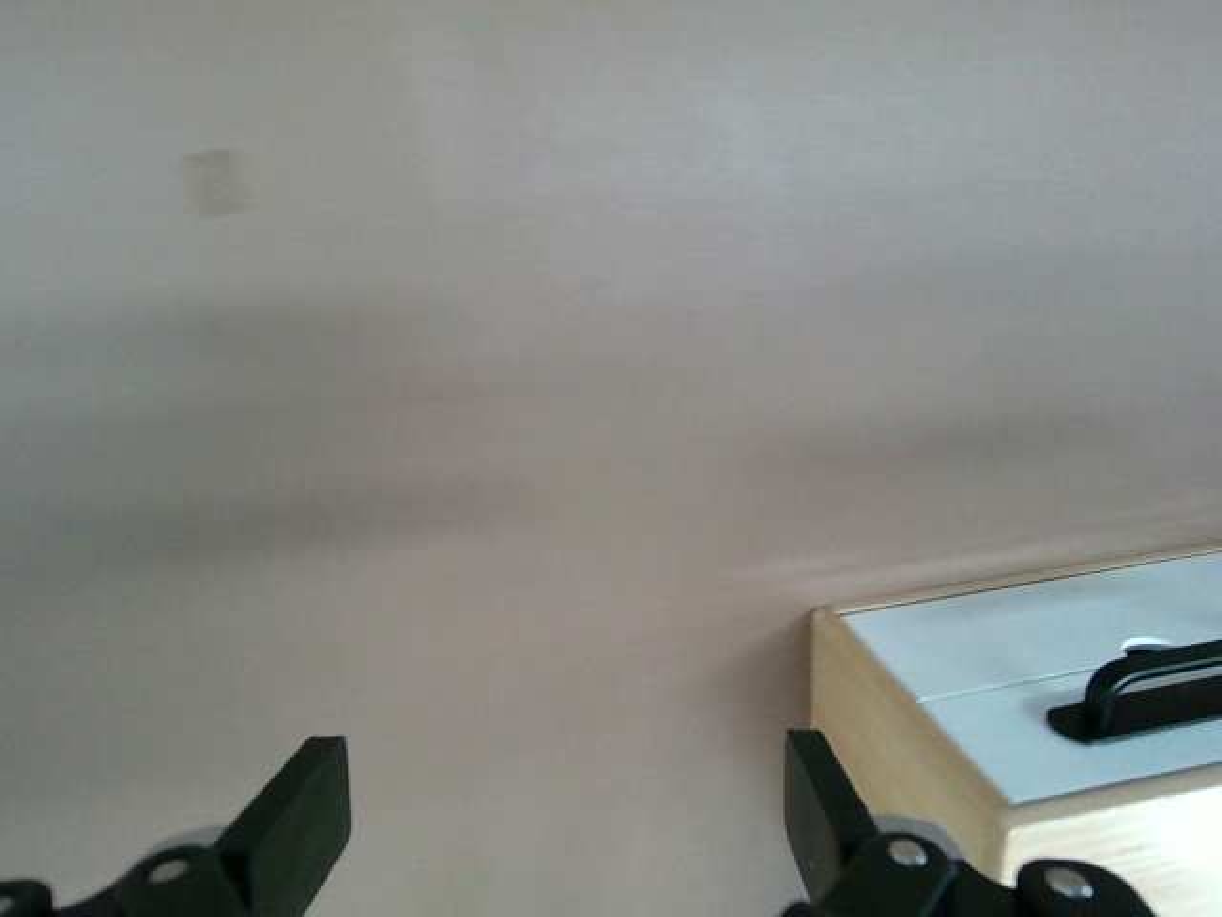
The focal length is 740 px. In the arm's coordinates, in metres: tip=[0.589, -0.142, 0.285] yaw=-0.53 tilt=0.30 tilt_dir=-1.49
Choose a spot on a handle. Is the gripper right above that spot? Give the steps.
Handle: pixel (1110, 715)
Spot straight below the gripper: (511, 412)
Offset right in the picture ≈ 0.297 m
Offset up in the picture ≈ -0.143 m
Picture right, in the arm's axes = (cos(yaw), sin(yaw)) = (cos(-0.53), sin(-0.53)) = (0.863, -0.506)
Picture up, in the arm's axes = (-sin(yaw), cos(yaw)) = (0.506, 0.863)
Move = offset right × picture right + offset up × picture up = 0.297 × (0.863, -0.506) + (-0.143) × (0.506, 0.863) = (0.184, -0.274) m
Goal = tip + move = (0.589, -0.142) + (0.184, -0.274) = (0.773, -0.416) m
Length of the move = √(0.184² + (-0.274)²) = 0.330 m
Lined up (within 0.02 m)? 0.330 ≥ 0.02, so no
